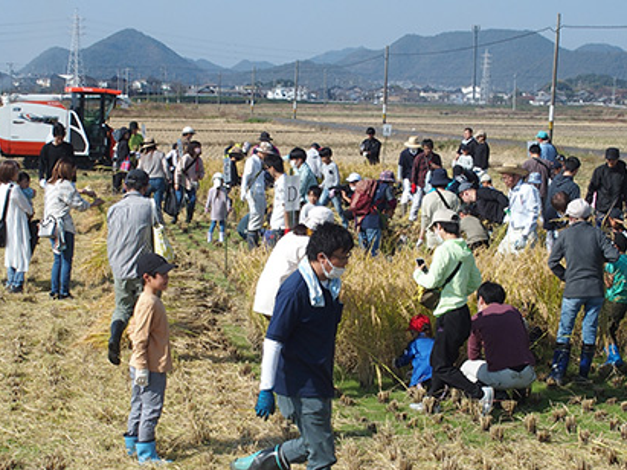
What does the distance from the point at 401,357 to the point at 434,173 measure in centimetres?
284

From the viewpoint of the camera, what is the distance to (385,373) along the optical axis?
299 inches

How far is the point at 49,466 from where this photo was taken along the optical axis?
5.46 meters

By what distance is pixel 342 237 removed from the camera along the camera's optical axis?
4526mm

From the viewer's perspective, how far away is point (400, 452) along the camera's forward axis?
19.1ft

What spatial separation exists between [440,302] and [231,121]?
193 feet

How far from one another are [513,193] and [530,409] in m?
3.72

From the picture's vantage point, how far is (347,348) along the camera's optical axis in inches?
300

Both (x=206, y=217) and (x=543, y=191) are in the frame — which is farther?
(x=206, y=217)

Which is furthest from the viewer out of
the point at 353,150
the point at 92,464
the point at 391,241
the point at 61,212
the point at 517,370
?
the point at 353,150

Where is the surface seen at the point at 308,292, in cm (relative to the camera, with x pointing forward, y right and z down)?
(452, -2, 29)

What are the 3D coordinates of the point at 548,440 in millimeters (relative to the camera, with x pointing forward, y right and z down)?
(6194, 1649, 1440)

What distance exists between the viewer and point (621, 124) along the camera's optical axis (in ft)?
251

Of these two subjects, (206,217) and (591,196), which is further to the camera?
(206,217)

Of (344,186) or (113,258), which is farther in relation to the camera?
(344,186)

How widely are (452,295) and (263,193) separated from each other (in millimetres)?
5026

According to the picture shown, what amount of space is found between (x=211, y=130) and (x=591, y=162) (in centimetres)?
2594

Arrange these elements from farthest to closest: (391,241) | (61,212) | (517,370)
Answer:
(391,241)
(61,212)
(517,370)

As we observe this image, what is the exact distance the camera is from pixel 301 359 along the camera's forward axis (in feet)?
14.9

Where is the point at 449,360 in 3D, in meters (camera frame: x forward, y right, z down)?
(6.74, 1.03, 0.96)

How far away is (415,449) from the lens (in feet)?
19.7

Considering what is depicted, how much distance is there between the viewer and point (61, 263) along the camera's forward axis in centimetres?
1002

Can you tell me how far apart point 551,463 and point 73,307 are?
5711 millimetres
